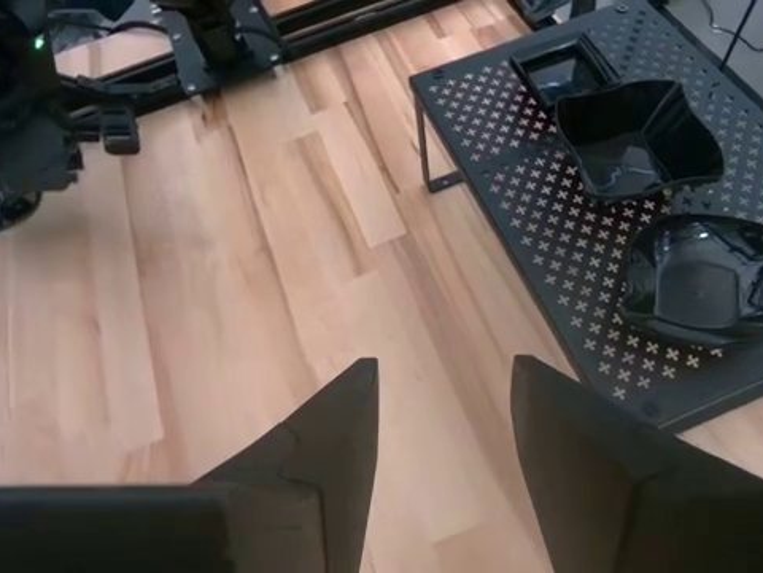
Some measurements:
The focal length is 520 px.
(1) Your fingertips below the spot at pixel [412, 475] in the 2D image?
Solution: no
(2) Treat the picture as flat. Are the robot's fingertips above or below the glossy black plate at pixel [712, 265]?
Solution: below
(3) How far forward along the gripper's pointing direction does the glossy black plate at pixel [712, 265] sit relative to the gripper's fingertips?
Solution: 7.5 in
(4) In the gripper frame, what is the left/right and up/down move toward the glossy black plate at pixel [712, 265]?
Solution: right by 6.8 in, down by 1.4 in
